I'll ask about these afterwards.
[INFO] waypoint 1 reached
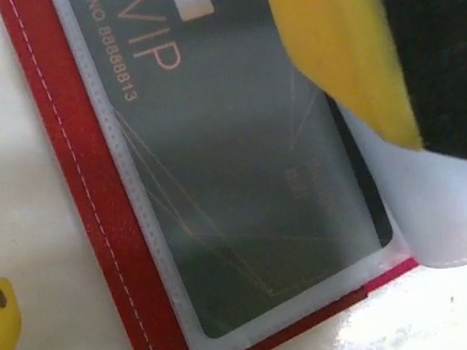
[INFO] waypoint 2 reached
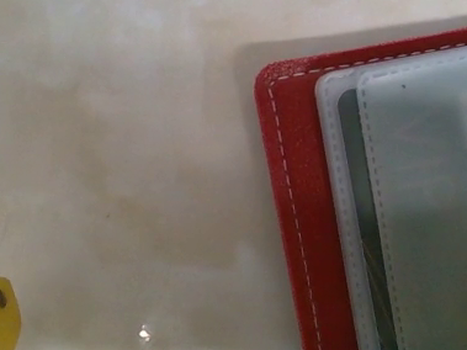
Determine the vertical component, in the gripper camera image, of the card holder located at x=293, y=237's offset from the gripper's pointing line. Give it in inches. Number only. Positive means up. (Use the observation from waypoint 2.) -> +0.4
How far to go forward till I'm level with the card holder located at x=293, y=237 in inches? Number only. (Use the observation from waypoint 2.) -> 0.4
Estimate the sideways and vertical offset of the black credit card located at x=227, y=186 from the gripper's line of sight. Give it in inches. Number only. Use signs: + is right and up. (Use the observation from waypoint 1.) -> [-0.3, +0.4]
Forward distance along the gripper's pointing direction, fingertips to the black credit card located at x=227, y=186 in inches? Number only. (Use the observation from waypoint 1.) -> 1.1
